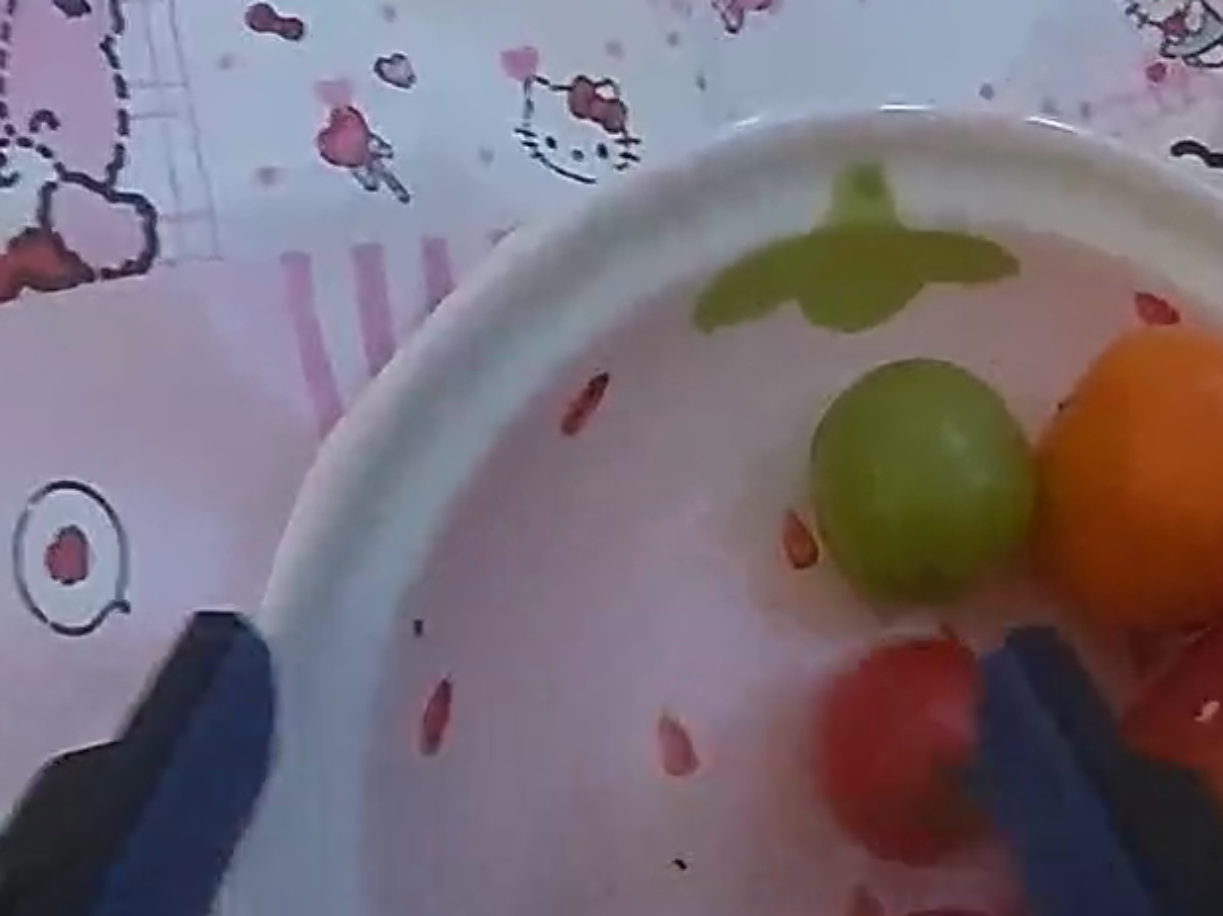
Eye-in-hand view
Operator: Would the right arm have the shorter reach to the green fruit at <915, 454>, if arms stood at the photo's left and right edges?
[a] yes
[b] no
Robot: a
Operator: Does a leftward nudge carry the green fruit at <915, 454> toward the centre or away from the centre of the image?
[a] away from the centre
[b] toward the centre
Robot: b
